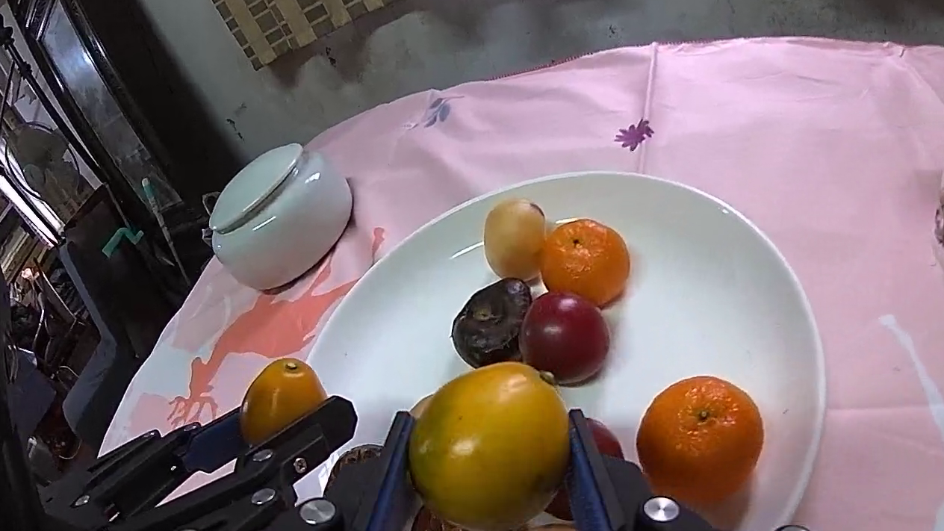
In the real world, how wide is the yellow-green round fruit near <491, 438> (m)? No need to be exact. 0.04 meters
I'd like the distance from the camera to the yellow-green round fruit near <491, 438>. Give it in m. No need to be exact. 0.10 meters
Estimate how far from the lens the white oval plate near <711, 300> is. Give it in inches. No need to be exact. 8 inches
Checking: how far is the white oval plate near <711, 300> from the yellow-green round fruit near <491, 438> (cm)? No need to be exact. 15 centimeters
